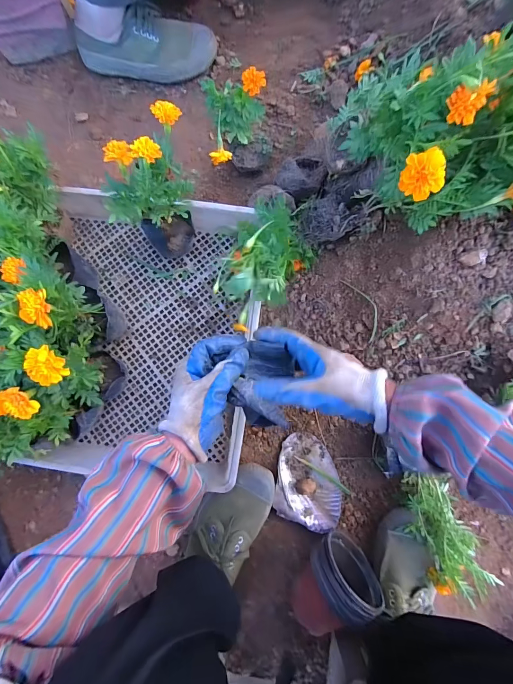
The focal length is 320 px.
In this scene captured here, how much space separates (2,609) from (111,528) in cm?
8.5

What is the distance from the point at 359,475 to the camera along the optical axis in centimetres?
50.6

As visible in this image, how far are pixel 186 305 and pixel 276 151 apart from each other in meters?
0.312

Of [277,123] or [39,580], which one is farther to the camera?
[277,123]

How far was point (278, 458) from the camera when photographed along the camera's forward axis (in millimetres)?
508

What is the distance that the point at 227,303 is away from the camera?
20.59 inches

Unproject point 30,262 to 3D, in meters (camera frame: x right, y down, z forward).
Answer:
(-0.229, -0.080, 0.324)

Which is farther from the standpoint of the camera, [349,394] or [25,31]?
[25,31]

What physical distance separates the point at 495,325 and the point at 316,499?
1.202 ft

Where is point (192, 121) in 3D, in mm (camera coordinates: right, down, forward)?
(-113, -392, 567)

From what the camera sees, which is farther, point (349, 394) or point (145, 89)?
point (145, 89)

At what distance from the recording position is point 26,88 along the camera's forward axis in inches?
22.19

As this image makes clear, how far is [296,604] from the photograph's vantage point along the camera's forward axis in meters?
0.439

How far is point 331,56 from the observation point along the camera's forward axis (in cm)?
54.7

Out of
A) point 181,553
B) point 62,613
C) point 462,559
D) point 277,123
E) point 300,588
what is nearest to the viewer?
point 62,613

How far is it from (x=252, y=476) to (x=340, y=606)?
18.7 cm

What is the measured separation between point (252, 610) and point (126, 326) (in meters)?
0.485

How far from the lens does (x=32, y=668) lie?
213mm

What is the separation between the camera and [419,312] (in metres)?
0.459

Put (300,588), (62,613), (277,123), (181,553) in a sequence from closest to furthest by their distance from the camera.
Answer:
(62,613), (300,588), (181,553), (277,123)

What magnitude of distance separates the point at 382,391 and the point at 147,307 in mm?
390

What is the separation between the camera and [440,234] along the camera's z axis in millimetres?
426

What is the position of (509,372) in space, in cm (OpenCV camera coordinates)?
(36.3, 4.3, 45.9)
